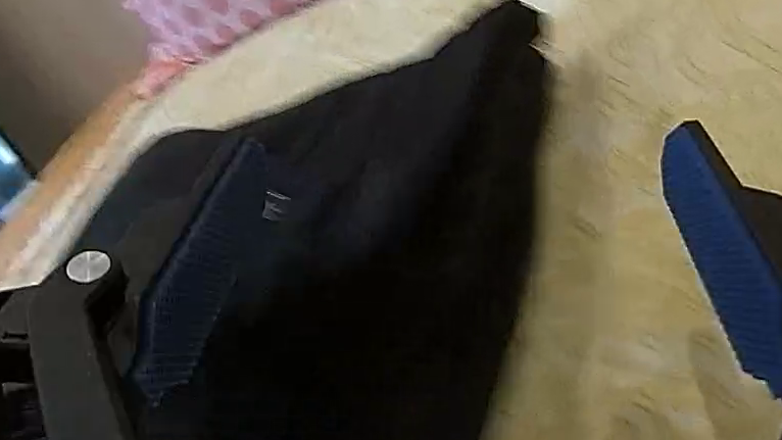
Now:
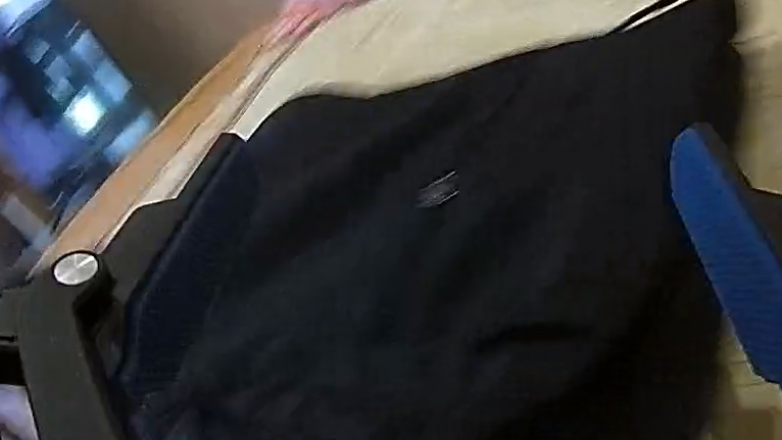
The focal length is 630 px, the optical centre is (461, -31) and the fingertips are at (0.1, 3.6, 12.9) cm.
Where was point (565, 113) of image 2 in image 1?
[396, 128]
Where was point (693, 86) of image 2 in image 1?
[471, 93]
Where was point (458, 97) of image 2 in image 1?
[293, 123]
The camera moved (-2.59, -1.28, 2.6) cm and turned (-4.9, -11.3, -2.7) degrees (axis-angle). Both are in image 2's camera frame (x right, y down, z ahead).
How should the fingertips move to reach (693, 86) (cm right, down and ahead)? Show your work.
Match in image 1: (471, 93)
Lens distortion: too large to triangulate
Estimated depth ≈ 20.7 cm
Right of the camera ≈ 8.1 cm
Down from the camera ≈ 4.1 cm
Offset = (right, down, depth) - fingertips = (8.1, 4.1, 20.7) - (0.1, 3.6, 12.9) = (8.0, 0.5, 7.8) cm
Between the fingers? no
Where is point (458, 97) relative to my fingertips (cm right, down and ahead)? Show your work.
Match in image 1: (293, 123)
Lens distortion: too large to triangulate
Estimated depth ≈ 30.0 cm
Right of the camera = (x - centre x) × depth / focal length = (458 - 461) × 30.0 / 630 = -0.1 cm
Down from the camera = (y - centre y) × depth / focal length = (97 - (-31)) × 30.0 / 630 = 6.1 cm
Offset = (right, down, depth) - fingertips = (-0.1, 6.1, 30.0) - (0.1, 3.6, 12.9) = (-0.2, 2.5, 17.1) cm
Between the fingers? no
